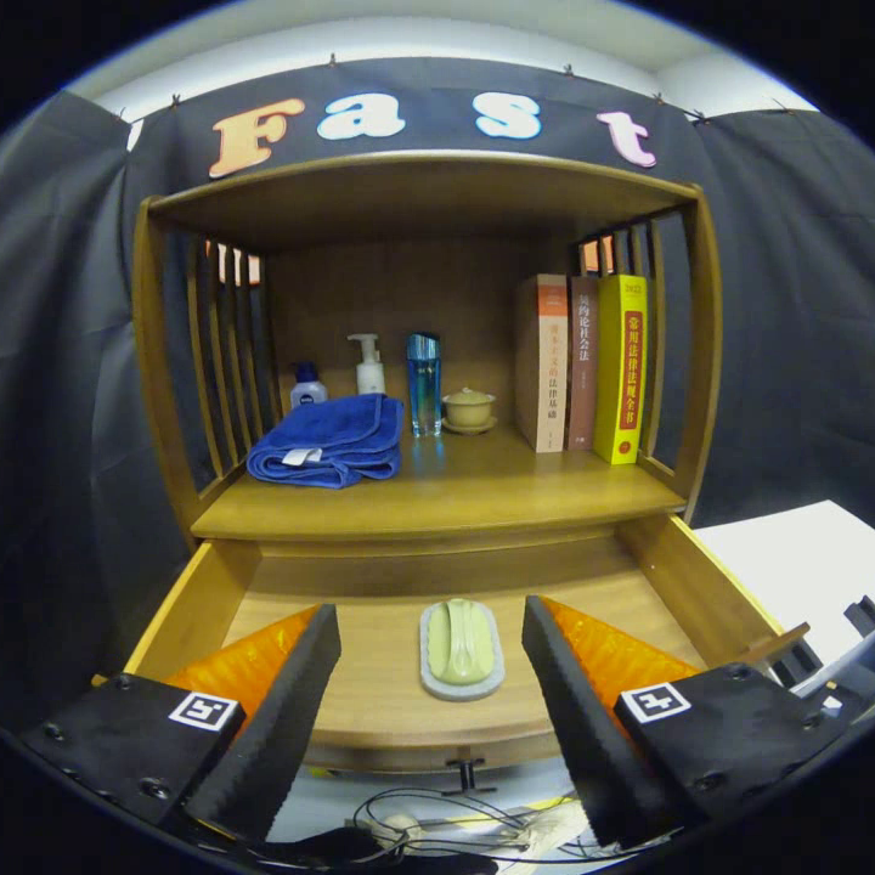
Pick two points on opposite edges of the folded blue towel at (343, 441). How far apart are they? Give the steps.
Actual size ≈ 18.2 cm
Edge pixels: (258, 441), (400, 441)
Size in the image = 400 − 258 = 142 px
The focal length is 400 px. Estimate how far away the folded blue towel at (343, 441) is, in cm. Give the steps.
Distance = focal length × actual size / size in the image = 400 × 18.2 / 142 = 51.3 cm
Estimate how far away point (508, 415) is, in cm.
70.3
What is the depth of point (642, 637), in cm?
33.4
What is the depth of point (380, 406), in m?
0.542
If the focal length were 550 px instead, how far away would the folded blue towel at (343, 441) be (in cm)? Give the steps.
Distance = focal length × actual size / size in the image = 550 × 18.2 / 142 = 70.5 cm
